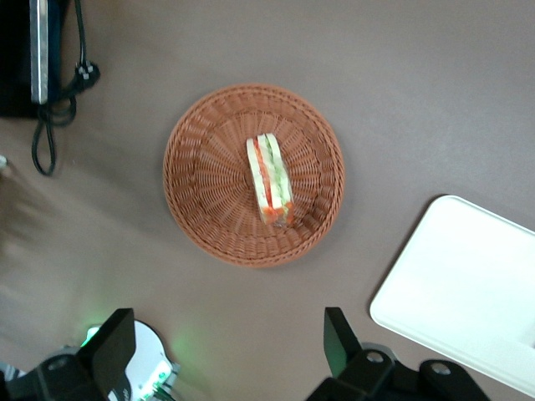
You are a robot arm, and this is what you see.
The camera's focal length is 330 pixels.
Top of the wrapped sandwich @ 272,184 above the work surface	5.3in.
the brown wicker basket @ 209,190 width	11.4in.
